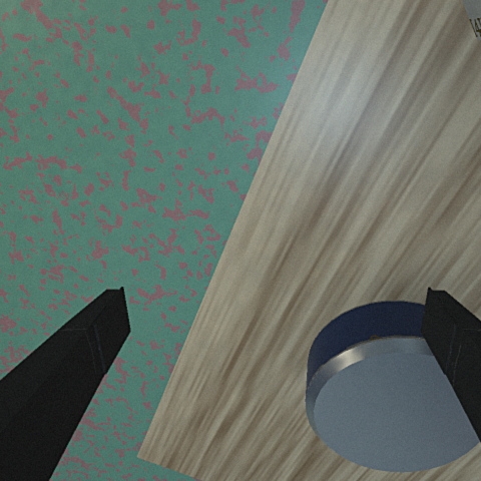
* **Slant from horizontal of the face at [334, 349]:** 90°
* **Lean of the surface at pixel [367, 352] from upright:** 46°
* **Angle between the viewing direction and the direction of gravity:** 29°
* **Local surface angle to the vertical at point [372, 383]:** 90°
